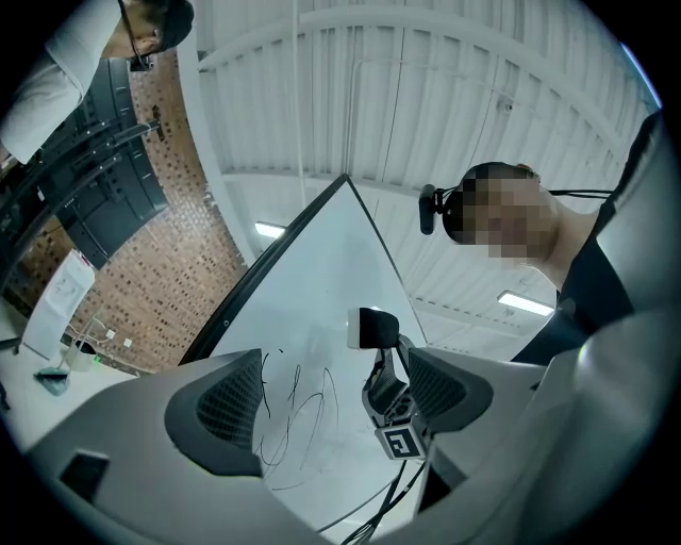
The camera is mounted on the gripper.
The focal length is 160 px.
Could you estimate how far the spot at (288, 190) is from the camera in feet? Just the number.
6
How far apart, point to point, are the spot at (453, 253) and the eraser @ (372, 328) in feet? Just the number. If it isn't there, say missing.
7
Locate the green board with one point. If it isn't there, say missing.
missing
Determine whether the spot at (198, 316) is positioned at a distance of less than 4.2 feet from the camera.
no
